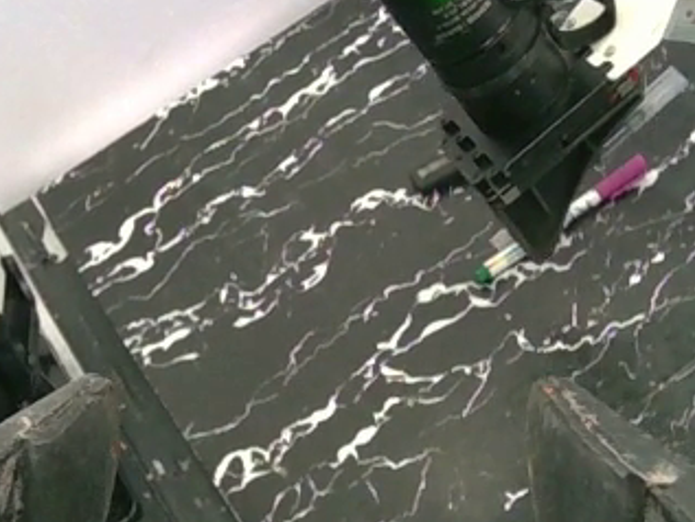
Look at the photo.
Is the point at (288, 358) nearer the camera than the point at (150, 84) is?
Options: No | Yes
Yes
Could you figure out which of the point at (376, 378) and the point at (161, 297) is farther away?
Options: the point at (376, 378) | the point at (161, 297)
the point at (161, 297)
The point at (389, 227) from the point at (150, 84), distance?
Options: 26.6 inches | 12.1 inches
12.1 inches
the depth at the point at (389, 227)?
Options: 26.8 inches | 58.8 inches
26.8 inches
